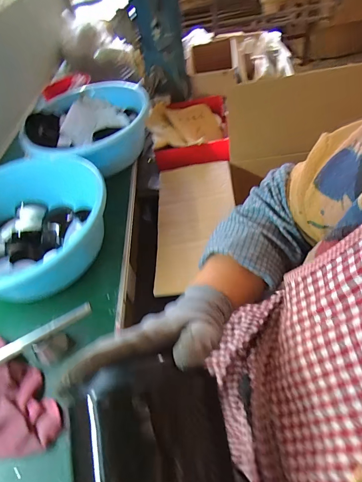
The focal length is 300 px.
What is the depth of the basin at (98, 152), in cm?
87.0
